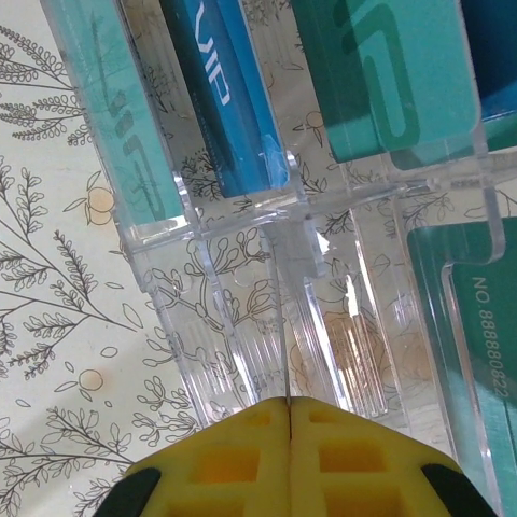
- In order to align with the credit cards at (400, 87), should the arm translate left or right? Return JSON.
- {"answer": "right"}
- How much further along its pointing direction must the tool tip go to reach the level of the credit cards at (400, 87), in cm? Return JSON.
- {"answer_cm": 0.6}
